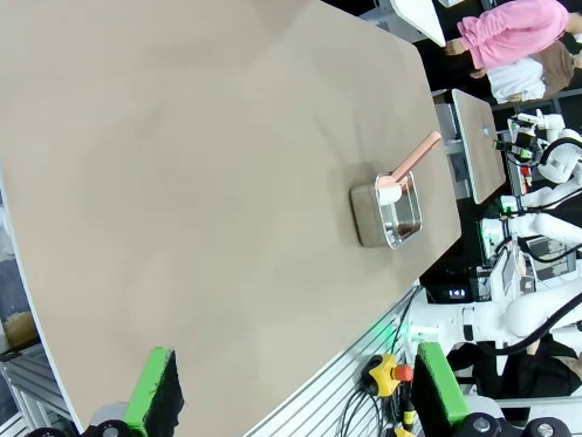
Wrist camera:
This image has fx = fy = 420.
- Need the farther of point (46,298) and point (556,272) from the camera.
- point (556,272)
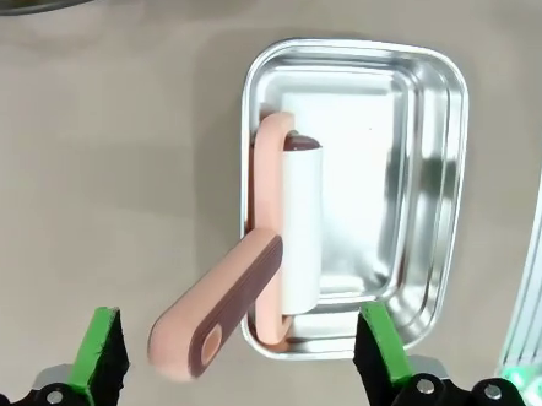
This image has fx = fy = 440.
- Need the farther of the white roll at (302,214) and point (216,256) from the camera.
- point (216,256)
